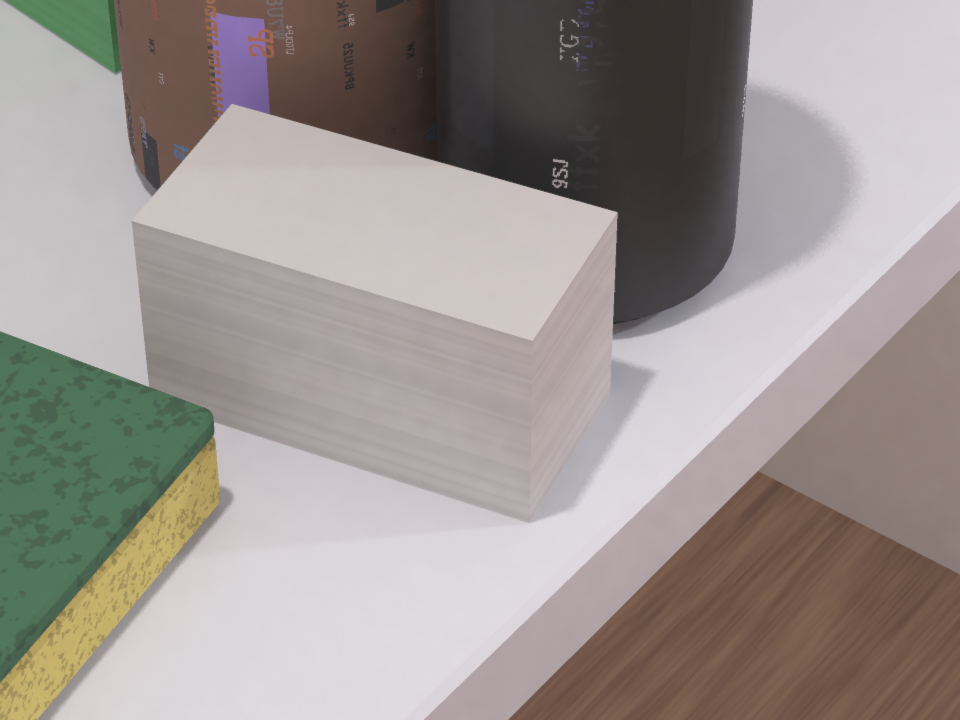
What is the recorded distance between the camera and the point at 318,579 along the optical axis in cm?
59.1

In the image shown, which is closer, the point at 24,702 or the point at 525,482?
the point at 24,702

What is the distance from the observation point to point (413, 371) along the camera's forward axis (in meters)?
0.589

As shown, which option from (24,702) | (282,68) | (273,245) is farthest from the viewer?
(282,68)

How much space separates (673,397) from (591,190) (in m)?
0.051

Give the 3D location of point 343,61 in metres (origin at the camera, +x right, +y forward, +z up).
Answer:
(-0.030, 0.635, 0.066)

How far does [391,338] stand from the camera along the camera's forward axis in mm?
586

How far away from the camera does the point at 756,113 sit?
709mm

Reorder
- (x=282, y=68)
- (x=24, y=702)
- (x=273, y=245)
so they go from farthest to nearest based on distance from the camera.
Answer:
(x=282, y=68), (x=273, y=245), (x=24, y=702)

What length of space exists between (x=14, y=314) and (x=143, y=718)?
127 mm

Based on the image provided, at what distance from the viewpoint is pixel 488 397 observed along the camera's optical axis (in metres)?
0.585

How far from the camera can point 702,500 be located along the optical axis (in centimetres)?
63.5

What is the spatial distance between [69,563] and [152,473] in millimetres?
29

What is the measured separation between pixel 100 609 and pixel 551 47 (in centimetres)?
14.7

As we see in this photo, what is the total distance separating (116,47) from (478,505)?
178mm

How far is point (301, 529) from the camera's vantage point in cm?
60.2

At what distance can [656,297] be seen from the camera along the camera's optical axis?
2.102 feet

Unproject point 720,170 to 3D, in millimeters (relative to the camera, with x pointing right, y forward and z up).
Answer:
(53, 631, 42)

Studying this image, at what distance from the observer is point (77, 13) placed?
0.719m

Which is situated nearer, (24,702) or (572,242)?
(24,702)

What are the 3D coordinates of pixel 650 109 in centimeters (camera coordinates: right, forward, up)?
(3.6, 60.4, 5.3)

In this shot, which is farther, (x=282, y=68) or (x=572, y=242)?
(x=282, y=68)

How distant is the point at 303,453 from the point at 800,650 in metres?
1.100
